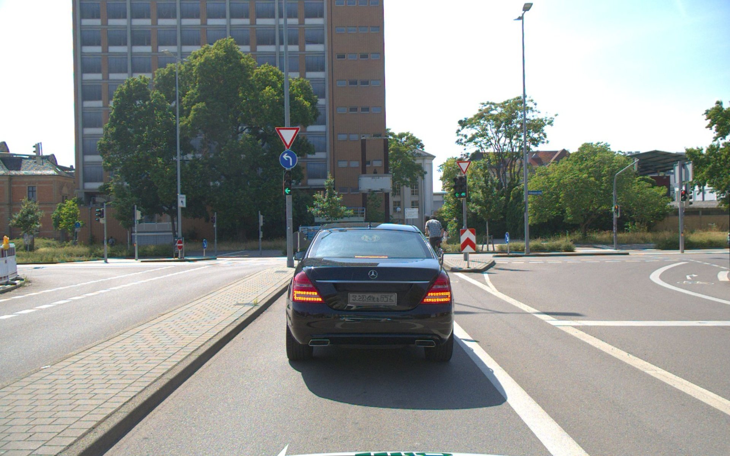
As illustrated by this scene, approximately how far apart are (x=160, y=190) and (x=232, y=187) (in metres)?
6.66

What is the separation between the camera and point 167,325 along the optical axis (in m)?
8.65

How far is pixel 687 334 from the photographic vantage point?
878 cm

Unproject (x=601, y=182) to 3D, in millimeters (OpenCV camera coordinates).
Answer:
(18428, -3180, 49109)

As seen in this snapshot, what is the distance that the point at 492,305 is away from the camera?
11.8m

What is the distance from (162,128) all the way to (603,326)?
175ft

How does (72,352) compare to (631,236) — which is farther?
(631,236)

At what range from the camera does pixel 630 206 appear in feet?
192

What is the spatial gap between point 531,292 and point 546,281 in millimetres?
2621

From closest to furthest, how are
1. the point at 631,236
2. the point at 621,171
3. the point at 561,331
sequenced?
the point at 561,331
the point at 621,171
the point at 631,236

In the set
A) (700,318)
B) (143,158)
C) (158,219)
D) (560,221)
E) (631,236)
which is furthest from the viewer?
(158,219)

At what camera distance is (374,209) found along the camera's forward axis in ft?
232

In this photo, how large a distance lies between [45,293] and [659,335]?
46.0ft

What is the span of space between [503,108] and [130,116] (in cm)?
4423

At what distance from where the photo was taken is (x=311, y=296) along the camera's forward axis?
238 inches

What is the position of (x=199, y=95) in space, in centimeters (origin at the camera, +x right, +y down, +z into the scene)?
(-1640, -1170, 5852)

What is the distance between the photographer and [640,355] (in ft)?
23.9

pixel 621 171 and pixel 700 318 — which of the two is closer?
pixel 700 318

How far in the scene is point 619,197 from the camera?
49233 mm

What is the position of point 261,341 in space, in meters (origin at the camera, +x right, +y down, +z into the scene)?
(-1.42, 1.44, 7.92)

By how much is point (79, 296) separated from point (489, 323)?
32.1 ft

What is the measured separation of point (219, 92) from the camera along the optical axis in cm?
5861

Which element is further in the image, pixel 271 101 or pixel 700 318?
pixel 271 101
